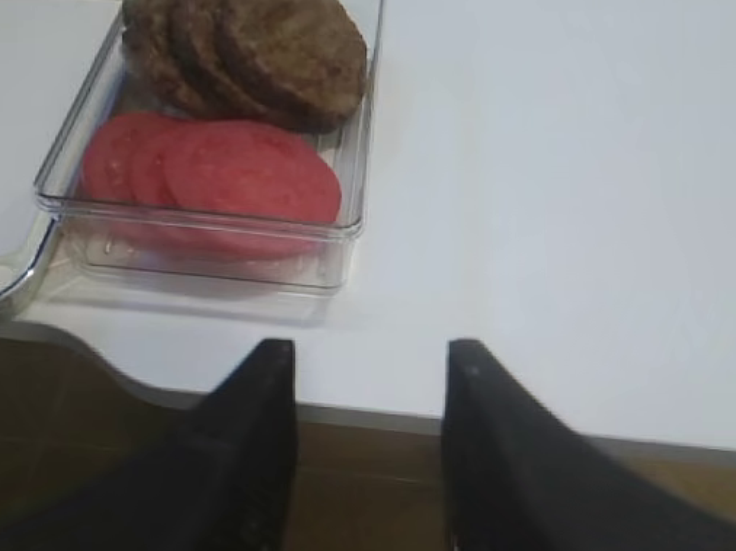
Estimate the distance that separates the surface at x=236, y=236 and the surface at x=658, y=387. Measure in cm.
19.3 cm.
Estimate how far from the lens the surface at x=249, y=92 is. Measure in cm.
34.5 cm.
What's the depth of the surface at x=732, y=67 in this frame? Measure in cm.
45.6 cm.
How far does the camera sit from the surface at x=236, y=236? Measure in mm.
296 mm.
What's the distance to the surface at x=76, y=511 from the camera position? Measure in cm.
6.7 cm.
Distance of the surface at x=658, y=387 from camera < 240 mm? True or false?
False.
